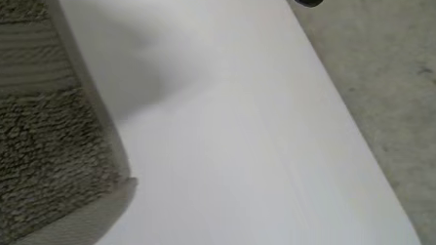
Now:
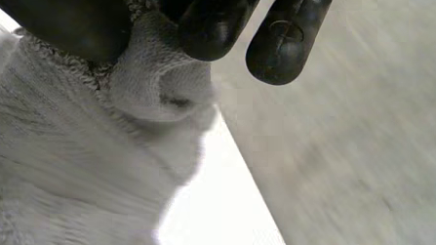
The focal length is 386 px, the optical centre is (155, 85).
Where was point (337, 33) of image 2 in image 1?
out of view
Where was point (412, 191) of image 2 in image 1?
out of view
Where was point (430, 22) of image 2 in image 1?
out of view
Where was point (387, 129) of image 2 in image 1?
out of view
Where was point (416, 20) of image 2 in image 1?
out of view
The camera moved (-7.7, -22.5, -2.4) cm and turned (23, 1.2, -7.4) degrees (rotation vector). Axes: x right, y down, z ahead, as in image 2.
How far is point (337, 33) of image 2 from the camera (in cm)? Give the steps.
Match in image 1: out of view, so can't triangulate
Depth: about 63.4 cm
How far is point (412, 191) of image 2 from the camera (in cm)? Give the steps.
Match in image 1: out of view, so can't triangulate
Depth: about 55.0 cm
